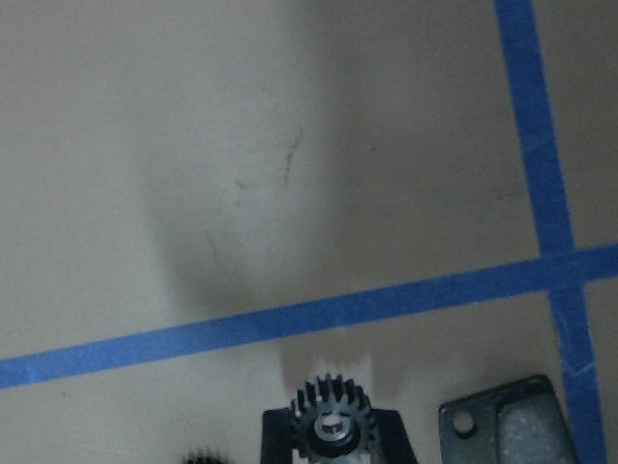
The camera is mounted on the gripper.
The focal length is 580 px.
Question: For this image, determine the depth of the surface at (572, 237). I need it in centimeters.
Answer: About 17.4 centimeters.

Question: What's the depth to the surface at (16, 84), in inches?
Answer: 6.8 inches.

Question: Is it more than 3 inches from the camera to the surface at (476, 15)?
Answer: Yes.

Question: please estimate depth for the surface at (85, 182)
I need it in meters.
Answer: Depth: 0.177 meters.

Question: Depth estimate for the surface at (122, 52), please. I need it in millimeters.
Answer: It's about 171 millimeters away.

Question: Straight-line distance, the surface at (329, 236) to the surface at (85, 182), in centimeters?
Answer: 7.7 centimeters or so.

